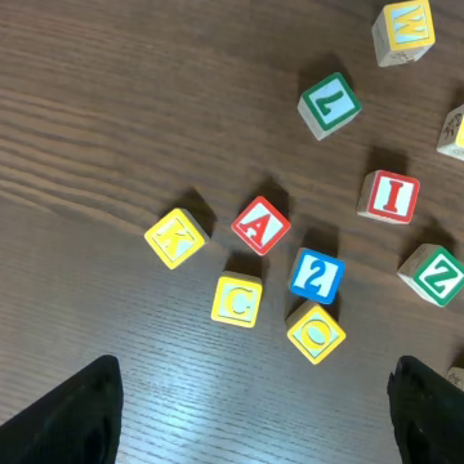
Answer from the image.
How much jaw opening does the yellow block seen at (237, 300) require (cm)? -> I'd say 2.9 centimetres.
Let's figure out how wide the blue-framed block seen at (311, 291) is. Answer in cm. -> Close to 3.2 centimetres.
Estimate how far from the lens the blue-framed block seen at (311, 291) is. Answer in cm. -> About 27.6 centimetres from the camera.
